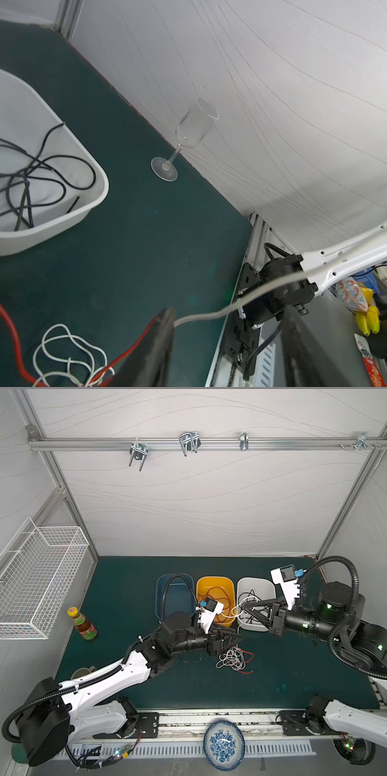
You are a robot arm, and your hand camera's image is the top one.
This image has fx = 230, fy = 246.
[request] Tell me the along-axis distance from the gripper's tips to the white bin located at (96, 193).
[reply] 23.1cm
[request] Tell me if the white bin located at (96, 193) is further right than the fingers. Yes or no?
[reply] no
